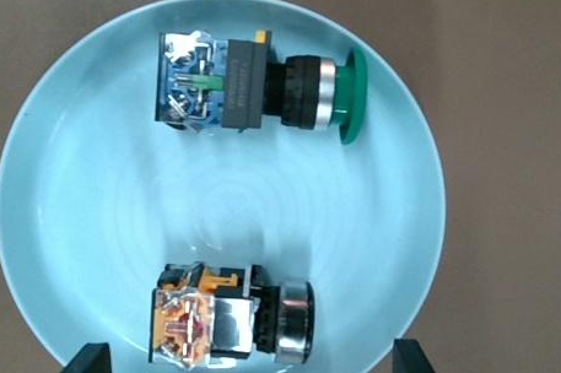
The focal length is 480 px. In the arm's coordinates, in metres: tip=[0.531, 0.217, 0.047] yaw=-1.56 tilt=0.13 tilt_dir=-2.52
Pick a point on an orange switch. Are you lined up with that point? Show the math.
Orange switch: at (230, 315)
Going straight down, the gripper lands at: (254, 310)
Error right in the picture: about -0.010 m
Error up in the picture: about -0.003 m
Picture right, in the arm's axes = (cos(yaw), sin(yaw)) = (cos(-1.56), sin(-1.56)) = (0.011, -1.000)
Picture up, in the arm's axes = (-sin(yaw), cos(yaw)) = (1.000, 0.011)
Move = error right * picture right + error up * picture up = -0.010 * (0.011, -1.000) + (-0.003) * (1.000, 0.011) = (-0.003, 0.010) m
Target = tip + move = (0.531, 0.217) + (-0.003, 0.010) = (0.528, 0.227) m
Distance to move = sqrt((-0.003)^2 + 0.010^2) = 0.010 m
Lined up (within 0.02 m)? 0.010 < 0.02, so yes
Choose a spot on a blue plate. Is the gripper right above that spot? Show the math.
Blue plate: at (60, 276)
Going straight down, the gripper lands at: (254, 310)
Error right in the picture: about -0.085 m
Error up in the picture: about 0.008 m
Picture right, in the arm's axes = (cos(yaw), sin(yaw)) = (cos(-1.56), sin(-1.56)) = (0.011, -1.000)
Picture up, in the arm's axes = (-sin(yaw), cos(yaw)) = (1.000, 0.011)
Move = error right * picture right + error up * picture up = -0.085 * (0.011, -1.000) + 0.008 * (1.000, 0.011) = (0.007, 0.085) m
Target = tip + move = (0.531, 0.217) + (0.007, 0.085) = (0.538, 0.302) m
Distance to move = sqrt(0.007^2 + 0.085^2) = 0.085 m
Lined up (within 0.02 m)? 0.085 >= 0.02, so no
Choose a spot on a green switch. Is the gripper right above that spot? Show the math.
Green switch: at (257, 87)
Going straight down, the gripper lands at: (254, 310)
Error right in the picture: about 0.004 m
Error up in the picture: about 0.089 m
Picture right, in the arm's axes = (cos(yaw), sin(yaw)) = (cos(-1.56), sin(-1.56)) = (0.011, -1.000)
Picture up, in the arm's axes = (-sin(yaw), cos(yaw)) = (1.000, 0.011)
Move = error right * picture right + error up * picture up = 0.004 * (0.011, -1.000) + 0.089 * (1.000, 0.011) = (0.089, -0.003) m
Target = tip + move = (0.531, 0.217) + (0.089, -0.003) = (0.620, 0.214) m
Distance to move = sqrt(0.089^2 + (-0.003)^2) = 0.089 m
Lined up (within 0.02 m)? 0.089 >= 0.02, so no
